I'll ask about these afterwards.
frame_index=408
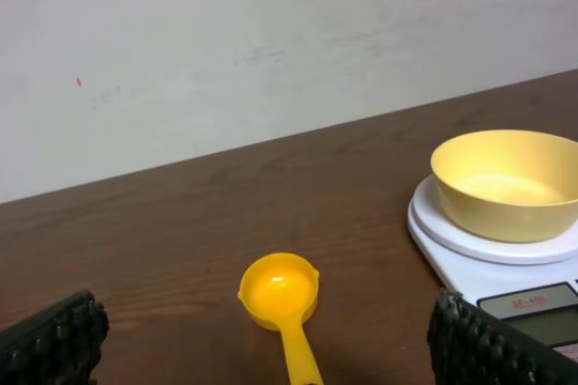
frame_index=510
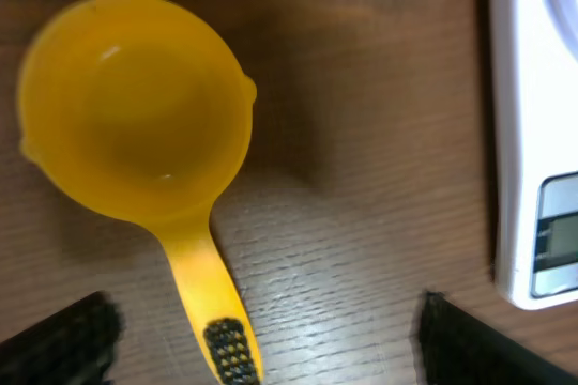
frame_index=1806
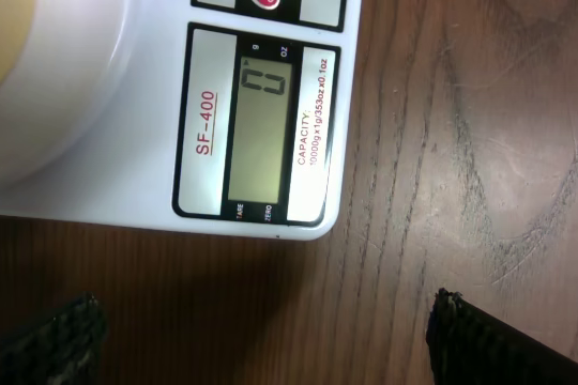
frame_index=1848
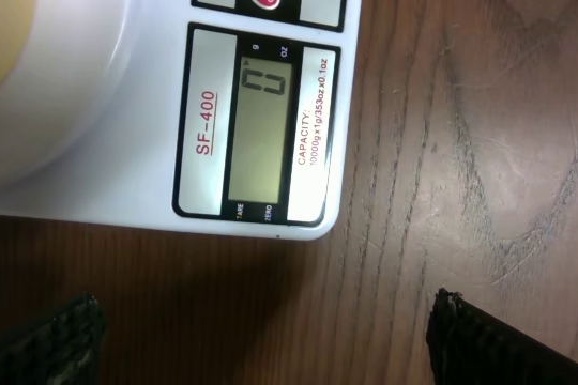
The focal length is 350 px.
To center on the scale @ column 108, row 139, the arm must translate left.
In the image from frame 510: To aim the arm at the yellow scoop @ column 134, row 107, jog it 47 mm left and 45 mm up.
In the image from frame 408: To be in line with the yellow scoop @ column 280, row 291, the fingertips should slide 10 mm right.
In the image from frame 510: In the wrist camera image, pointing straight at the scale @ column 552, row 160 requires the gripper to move up.
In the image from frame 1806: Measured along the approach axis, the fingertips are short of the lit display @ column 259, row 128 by 55 mm.
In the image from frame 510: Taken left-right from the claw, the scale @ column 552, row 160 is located 109 mm right.
